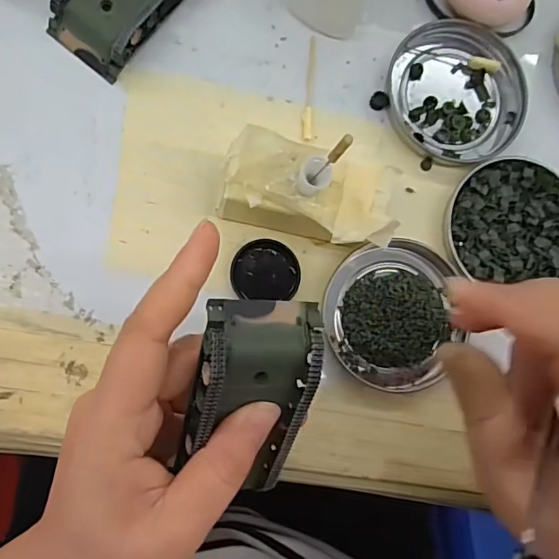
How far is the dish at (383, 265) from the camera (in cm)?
26.1
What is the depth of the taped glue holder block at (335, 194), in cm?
24.4
